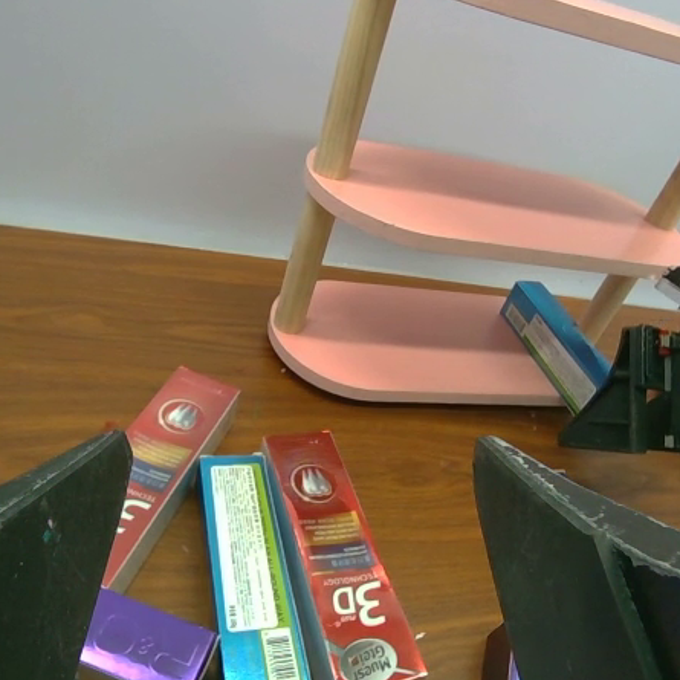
Q: Depth of the purple carton at (147, 657) from the viewer in metres? Just the number.
A: 0.309
Q: Depth of the red carton at (364, 657) from the viewer in metres? Just the number.
A: 0.349
Q: Depth of the blue toothpaste carton at (263, 651) from the viewer in metres? Just the number.
A: 0.337
Q: left/right distance from the fingertips to the blue toothpaste carton at (263, 651)
Give it in metres. Just the number. Use signs: + is right.
A: -0.031
Q: Which side would I find the purple carton at (147, 657) on relative to my fingers, left or right?
A: left
Q: Left or right: which way must the jaws travel to line up with the red carton at (364, 657)?
A: right
